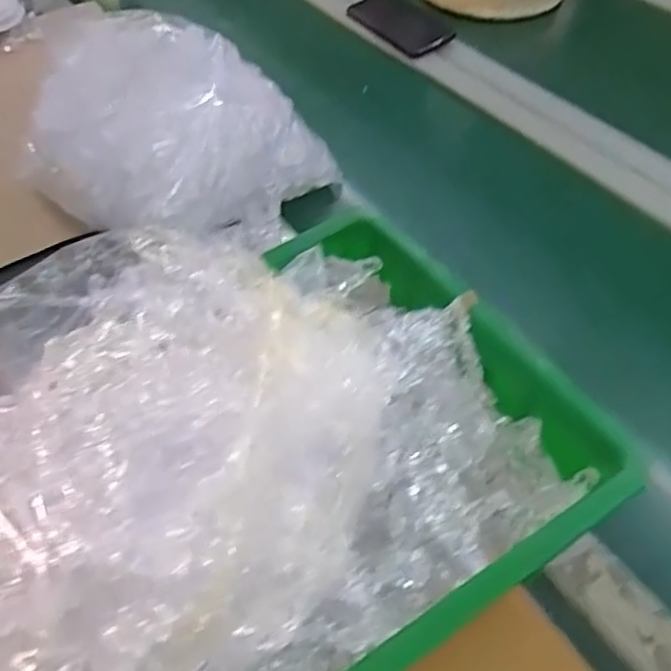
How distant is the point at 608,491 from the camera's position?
0.388 meters

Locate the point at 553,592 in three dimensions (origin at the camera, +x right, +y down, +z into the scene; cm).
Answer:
(13.1, 15.5, 43.3)

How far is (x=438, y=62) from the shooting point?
0.829m

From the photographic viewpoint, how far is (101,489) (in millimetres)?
312

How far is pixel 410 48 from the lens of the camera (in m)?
0.835

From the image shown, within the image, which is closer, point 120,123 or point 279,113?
point 120,123

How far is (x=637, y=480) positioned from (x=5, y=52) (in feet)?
3.052

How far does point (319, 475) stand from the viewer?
0.318m

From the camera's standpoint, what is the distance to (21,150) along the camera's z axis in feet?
2.197

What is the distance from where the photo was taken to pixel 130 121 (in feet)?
1.750

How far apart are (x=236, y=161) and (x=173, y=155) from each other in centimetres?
7.4

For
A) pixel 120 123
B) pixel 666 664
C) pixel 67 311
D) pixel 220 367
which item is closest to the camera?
pixel 220 367

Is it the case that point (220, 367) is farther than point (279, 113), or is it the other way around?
point (279, 113)

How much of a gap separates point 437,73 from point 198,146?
17.47 inches

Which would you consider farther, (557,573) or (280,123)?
(280,123)

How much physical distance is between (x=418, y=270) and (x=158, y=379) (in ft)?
0.877

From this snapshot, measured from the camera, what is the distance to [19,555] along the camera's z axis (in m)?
0.295

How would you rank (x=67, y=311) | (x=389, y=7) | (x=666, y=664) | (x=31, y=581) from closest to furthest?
(x=31, y=581) < (x=67, y=311) < (x=666, y=664) < (x=389, y=7)

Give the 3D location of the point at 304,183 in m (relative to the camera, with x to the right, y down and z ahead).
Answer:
(-0.033, -0.158, 0.658)

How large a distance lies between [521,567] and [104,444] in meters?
0.223

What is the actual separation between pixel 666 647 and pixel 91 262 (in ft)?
1.380

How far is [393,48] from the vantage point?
2.823 feet

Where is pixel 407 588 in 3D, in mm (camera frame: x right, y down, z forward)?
(39, 143, 395)
